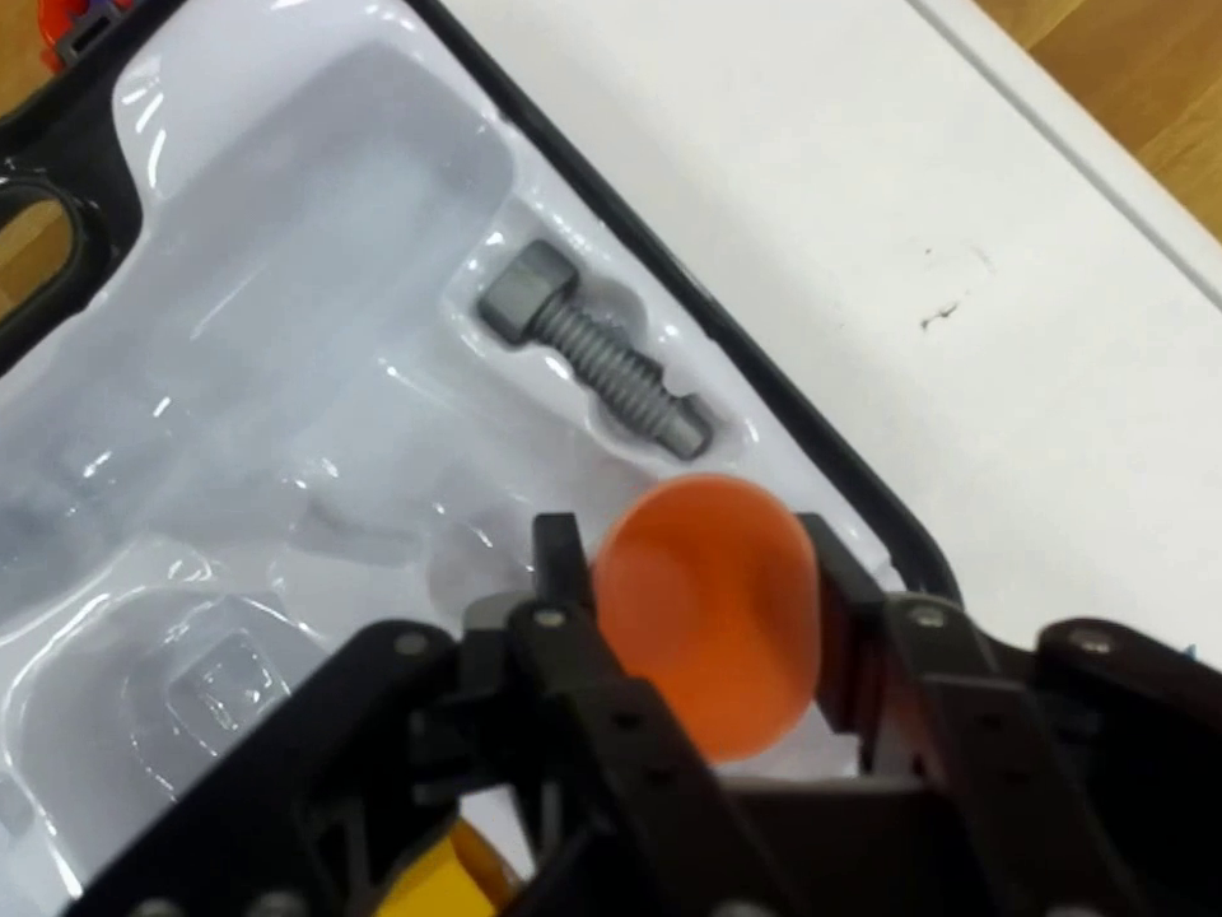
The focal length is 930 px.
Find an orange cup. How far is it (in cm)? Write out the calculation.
Location: (704, 562)
Edges: (633, 507), (810, 702)
Apparent span = sqrt((810 - 633)^2 + (702 - 507)^2) = 263 px
True span ≈ 4.3 cm
Depth = focal length * true span / apparent span = 930 * 4.3 / 263 = 15.2 cm
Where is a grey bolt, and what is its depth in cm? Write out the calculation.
Location: (530, 313)
Edges: (505, 270), (693, 457)
Apparent span = sqrt((693 - 505)^2 + (457 - 270)^2) = 265 px
True span ≈ 5.3 cm
Depth = focal length * true span / apparent span = 930 * 5.3 / 265 = 18.6 cm
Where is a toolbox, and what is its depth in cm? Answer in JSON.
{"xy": [371, 348], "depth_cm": 22.2}
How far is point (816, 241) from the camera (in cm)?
23.9
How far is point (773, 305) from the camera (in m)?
0.240
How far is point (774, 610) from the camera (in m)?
0.156
